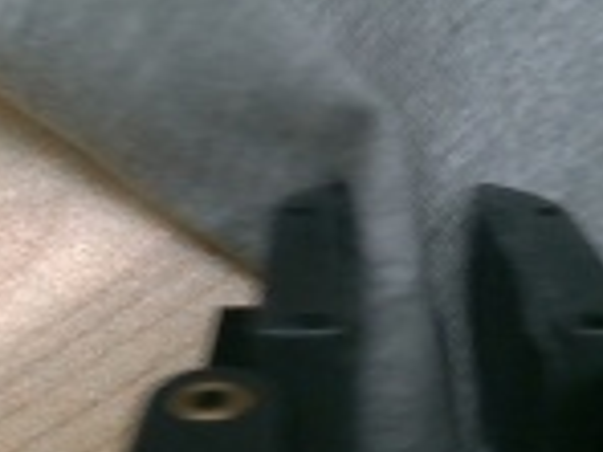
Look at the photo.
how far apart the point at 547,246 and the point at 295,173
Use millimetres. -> About 28 millimetres.
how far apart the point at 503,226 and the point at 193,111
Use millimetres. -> About 34 millimetres.
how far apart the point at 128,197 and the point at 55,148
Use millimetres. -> About 13 millimetres.
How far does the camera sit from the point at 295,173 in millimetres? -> About 96 millimetres.
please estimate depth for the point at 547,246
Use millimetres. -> About 87 millimetres.
